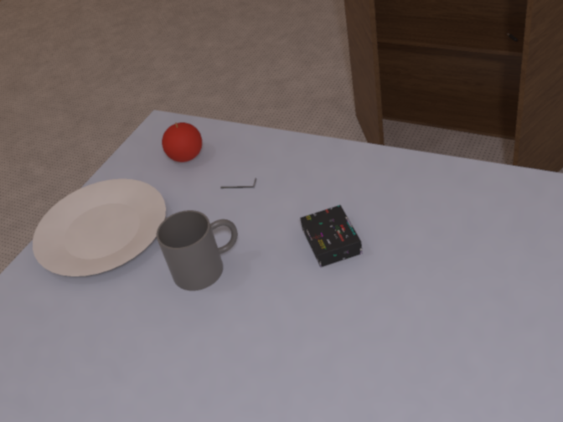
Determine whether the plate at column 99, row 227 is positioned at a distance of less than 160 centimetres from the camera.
Yes.
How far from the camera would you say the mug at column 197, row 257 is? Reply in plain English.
About 98.0 centimetres.
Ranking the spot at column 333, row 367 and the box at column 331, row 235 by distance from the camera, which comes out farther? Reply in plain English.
I'd go with the box at column 331, row 235.
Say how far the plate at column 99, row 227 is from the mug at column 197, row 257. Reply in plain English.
About 26.6 centimetres, straight-line.
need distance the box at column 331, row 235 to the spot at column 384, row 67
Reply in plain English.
It's about 163.9 centimetres.
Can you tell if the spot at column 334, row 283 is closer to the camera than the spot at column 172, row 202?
Yes.
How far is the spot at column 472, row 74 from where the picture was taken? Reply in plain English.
That's 238.2 centimetres.
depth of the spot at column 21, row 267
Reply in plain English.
112.3 centimetres or so.
